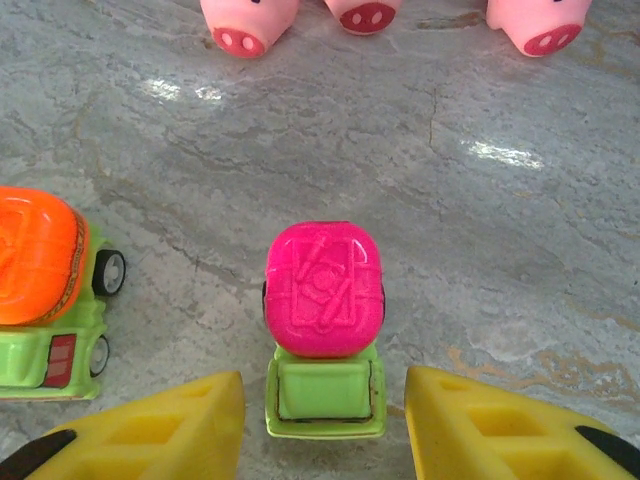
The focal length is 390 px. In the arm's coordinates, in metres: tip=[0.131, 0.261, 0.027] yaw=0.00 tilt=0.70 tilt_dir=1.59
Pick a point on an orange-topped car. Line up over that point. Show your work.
Orange-topped car: pixel (58, 265)
Spot straight below the gripper: (325, 388)
Offset right in the image ≈ -0.057 m
Offset up in the image ≈ 0.028 m
Image right, in the arm's axes = (cos(yaw), sin(yaw)) = (cos(0.00), sin(0.00)) = (1.000, 0.000)
Image up, in the arm's axes = (-sin(yaw), cos(yaw)) = (0.000, 1.000)
Move = offset right * image right + offset up * image up = -0.057 * (1.000, 0.000) + 0.028 * (0.000, 1.000) = (-0.057, 0.028) m
Target = tip + move = (0.131, 0.261) + (-0.057, 0.028) = (0.074, 0.289) m
Distance to move = sqrt((-0.057)^2 + 0.028^2) = 0.064 m
Lined up before the move (within 0.02 m)? 0.064 >= 0.02, so no
